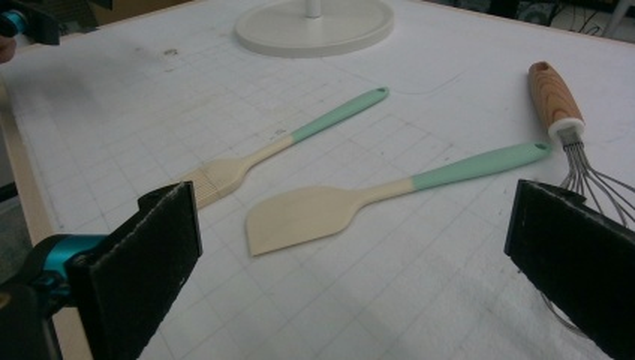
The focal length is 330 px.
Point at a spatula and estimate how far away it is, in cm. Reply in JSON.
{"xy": [309, 213], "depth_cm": 19.6}
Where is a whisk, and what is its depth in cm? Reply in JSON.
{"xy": [598, 186], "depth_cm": 19.9}
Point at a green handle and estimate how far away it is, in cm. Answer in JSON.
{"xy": [499, 161], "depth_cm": 21.1}
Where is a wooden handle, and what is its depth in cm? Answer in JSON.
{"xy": [554, 102], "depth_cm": 22.9}
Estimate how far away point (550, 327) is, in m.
0.14
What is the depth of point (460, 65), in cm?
32.5
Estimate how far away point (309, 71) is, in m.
0.34
